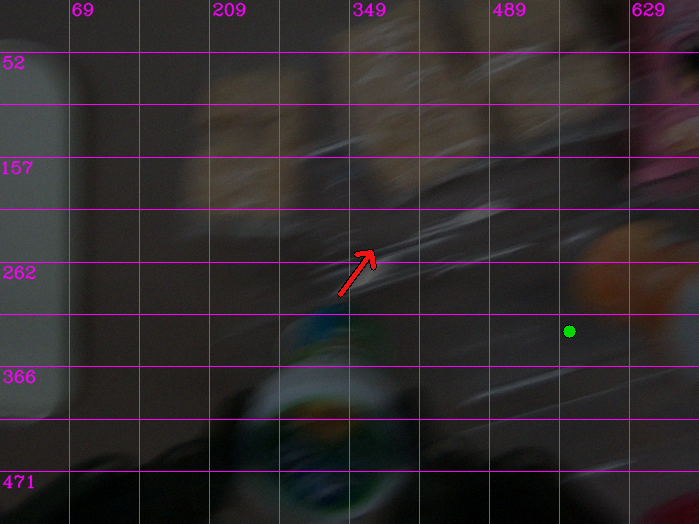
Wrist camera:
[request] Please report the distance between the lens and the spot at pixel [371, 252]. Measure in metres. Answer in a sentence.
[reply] The camera is 0.291 m from the spot at pixel [371, 252].
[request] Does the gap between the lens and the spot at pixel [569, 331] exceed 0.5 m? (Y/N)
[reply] N
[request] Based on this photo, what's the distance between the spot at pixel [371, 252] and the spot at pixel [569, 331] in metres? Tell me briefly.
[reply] Close to 0.149 m.
